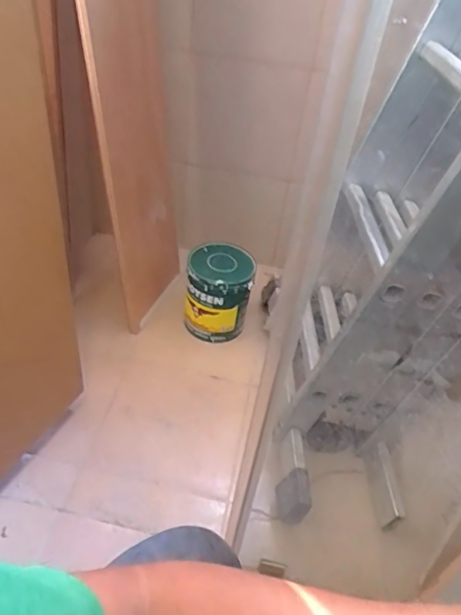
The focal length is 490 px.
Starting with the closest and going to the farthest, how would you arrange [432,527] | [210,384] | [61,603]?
[61,603], [432,527], [210,384]

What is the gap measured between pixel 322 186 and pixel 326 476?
839mm

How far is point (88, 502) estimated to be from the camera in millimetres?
1008

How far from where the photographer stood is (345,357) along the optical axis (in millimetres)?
876

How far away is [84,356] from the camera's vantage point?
4.218ft

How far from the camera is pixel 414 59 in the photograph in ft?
2.77

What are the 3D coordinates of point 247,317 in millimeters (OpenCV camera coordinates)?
(46, 27, 1313)

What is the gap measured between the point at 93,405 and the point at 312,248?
0.89m

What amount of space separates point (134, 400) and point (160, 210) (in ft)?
1.72

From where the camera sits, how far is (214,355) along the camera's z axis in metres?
1.32

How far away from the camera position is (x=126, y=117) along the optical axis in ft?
3.44

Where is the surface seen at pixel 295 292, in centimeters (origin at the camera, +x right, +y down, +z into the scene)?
(6.1, -1.4, 45.4)

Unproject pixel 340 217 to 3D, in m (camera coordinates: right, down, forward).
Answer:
(0.246, -0.201, 1.085)

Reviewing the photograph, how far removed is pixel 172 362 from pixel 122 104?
65.3 centimetres

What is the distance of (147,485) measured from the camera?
3.436ft

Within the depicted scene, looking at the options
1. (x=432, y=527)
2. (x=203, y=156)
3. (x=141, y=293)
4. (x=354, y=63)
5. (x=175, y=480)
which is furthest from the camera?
(x=203, y=156)

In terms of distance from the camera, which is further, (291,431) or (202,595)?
(291,431)

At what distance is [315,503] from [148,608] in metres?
0.79

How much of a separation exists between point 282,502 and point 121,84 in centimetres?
92.3

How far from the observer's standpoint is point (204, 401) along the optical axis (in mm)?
1173

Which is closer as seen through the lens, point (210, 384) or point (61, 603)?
point (61, 603)

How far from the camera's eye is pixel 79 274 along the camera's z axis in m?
1.56

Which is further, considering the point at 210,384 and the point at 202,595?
the point at 210,384
